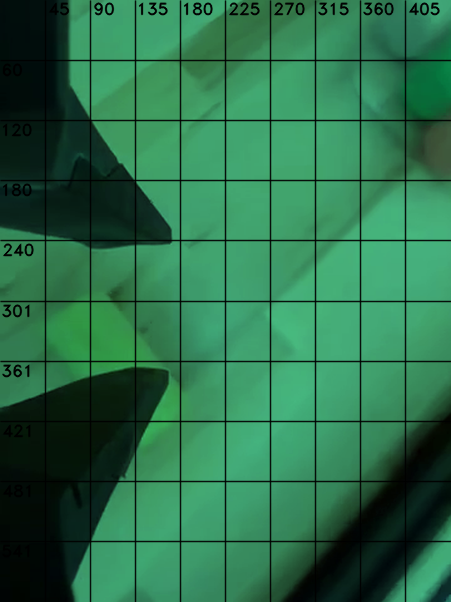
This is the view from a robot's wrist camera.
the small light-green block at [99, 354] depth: 6.4 in
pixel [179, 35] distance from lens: 8.2 in
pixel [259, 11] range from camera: 8.5 in
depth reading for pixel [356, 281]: 8.0 in
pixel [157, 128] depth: 7.9 in
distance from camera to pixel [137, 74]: 8.0 in
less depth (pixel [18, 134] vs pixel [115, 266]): pixel [18, 134]
